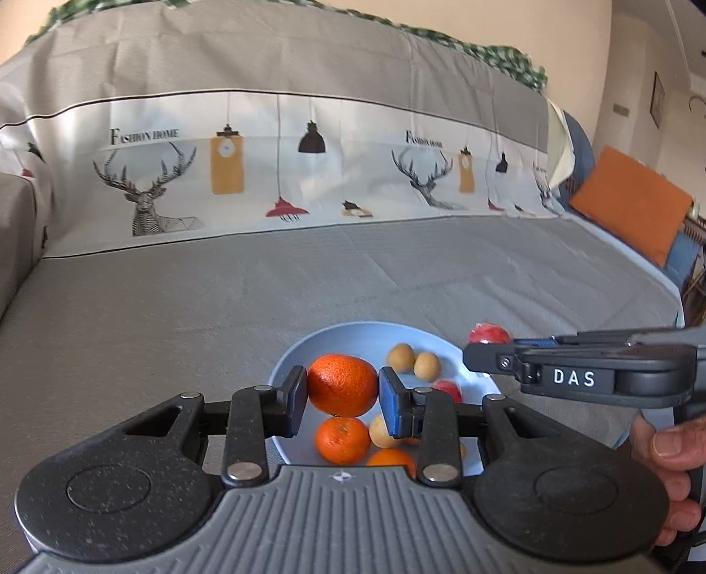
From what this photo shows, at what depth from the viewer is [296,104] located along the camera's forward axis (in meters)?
0.567

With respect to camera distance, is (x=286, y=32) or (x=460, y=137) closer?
(x=286, y=32)

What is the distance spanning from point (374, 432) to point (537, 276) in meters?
0.481

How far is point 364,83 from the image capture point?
24.31 inches

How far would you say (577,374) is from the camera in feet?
0.374

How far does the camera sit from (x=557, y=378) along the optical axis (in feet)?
0.401

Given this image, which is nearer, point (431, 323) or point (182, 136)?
point (431, 323)

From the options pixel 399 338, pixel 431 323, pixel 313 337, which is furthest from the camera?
pixel 431 323

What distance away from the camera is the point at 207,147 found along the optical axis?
20.27 inches

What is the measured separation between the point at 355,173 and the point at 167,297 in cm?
46.9

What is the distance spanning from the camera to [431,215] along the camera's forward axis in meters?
0.692

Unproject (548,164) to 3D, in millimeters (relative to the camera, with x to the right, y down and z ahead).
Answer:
(747, -468, 1058)

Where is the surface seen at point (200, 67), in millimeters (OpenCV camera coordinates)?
(-265, -391, 452)

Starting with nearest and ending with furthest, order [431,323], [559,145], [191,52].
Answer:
[431,323]
[191,52]
[559,145]

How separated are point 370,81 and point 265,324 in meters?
0.574

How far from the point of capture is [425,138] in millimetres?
734

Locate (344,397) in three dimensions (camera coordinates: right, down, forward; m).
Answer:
(-0.003, 0.046, 0.136)

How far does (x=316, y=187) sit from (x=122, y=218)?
369mm

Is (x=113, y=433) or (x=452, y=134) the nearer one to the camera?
(x=113, y=433)

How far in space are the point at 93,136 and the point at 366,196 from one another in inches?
21.67

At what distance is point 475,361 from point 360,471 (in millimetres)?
148

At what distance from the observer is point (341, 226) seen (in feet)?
1.887

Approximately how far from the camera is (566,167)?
3.506ft
